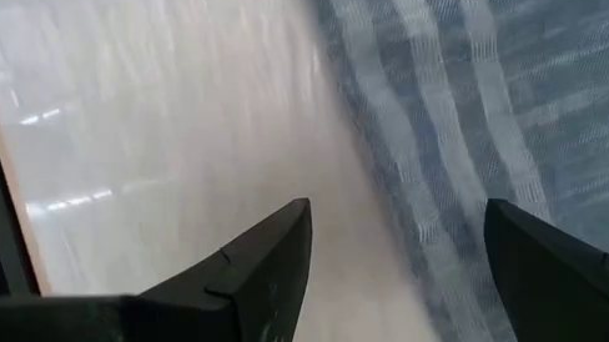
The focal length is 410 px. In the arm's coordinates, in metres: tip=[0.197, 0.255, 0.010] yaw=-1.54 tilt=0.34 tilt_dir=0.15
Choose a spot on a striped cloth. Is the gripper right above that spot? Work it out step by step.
Striped cloth: at (542, 45)
Going straight down, the gripper lands at: (398, 213)
Gap right in the image ≈ 0.040 m
Gap up in the image ≈ 0.048 m
Image right, in the arm's axes = (cos(yaw), sin(yaw)) = (cos(-1.54), sin(-1.54)) = (0.031, -1.000)
Image up, in the arm's axes = (-sin(yaw), cos(yaw)) = (1.000, 0.031)
Move = gap right × image right + gap up × image up = 0.040 × (0.031, -1.000) + 0.048 × (1.000, 0.031) = (0.049, -0.039) m
New position = tip + move = (0.197, 0.255) + (0.049, -0.039) = (0.246, 0.216) m
Distance to move = √(0.049² + (-0.039)²) = 0.063 m
Lined up (within 0.02 m)? 0.063 ≥ 0.02, so no
